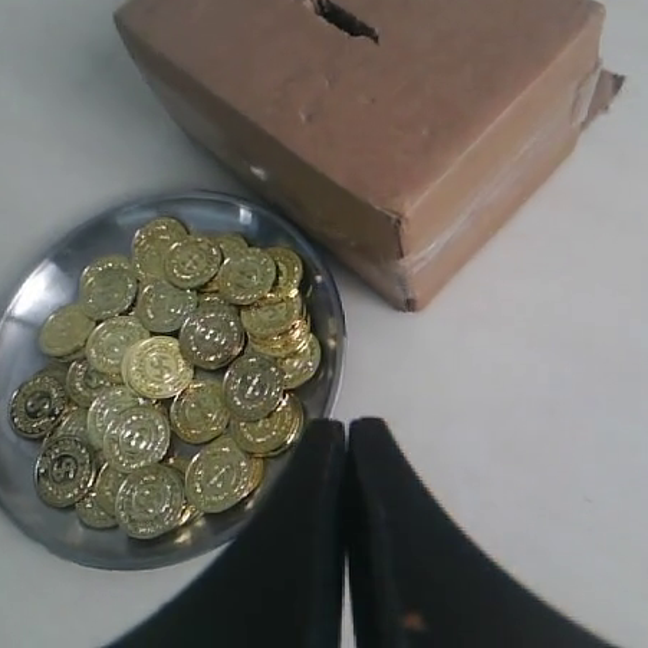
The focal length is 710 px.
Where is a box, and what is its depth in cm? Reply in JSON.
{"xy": [397, 98], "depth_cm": 29.5}
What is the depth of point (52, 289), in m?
0.411
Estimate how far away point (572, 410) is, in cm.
33.0
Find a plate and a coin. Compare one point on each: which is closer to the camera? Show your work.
Plate: at (15, 357), depth ≈ 39.6 cm
Coin: at (65, 474), depth ≈ 35.9 cm
Compare the depths: 35.9 < 39.6
Closer to the camera: coin
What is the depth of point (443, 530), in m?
0.081
